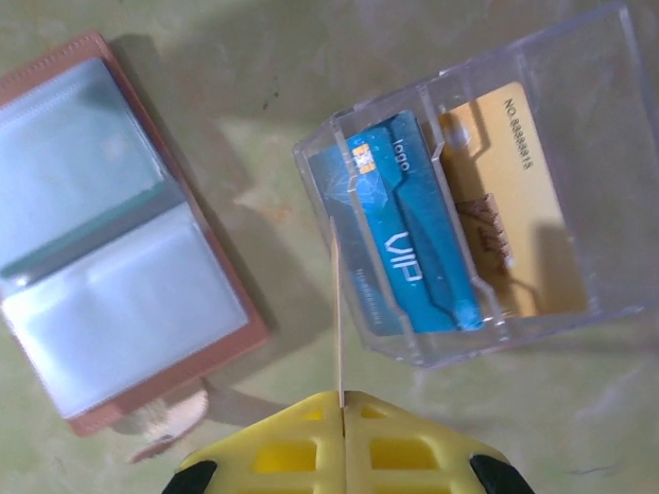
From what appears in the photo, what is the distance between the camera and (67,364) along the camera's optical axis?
187 millimetres

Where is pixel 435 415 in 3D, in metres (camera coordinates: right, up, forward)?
(0.054, -0.086, 0.208)

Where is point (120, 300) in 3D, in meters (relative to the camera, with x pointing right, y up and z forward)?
(-0.094, -0.024, 0.185)

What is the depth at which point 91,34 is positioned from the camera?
0.187 meters

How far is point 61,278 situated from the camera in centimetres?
18.5

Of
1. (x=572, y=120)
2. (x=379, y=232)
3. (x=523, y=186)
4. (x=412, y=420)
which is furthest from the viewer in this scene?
(x=572, y=120)

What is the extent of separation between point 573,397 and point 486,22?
0.191 m

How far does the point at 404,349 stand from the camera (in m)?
0.183

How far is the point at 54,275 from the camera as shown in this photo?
0.607 ft

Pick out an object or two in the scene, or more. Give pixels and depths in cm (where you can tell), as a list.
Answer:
- clear tray (587, 59)
- yellow-orange card (502, 198): 15.3 cm
- blue card (401, 223): 16.6 cm

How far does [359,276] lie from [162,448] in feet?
0.431

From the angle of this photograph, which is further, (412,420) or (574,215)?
(574,215)

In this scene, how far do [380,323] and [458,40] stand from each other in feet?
0.452

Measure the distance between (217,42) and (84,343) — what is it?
0.150 m

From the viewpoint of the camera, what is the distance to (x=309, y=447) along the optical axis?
0.070 metres

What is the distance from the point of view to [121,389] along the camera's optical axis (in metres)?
0.191

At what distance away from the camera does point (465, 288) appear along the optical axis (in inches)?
6.16

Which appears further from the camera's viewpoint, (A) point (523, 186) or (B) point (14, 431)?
(B) point (14, 431)
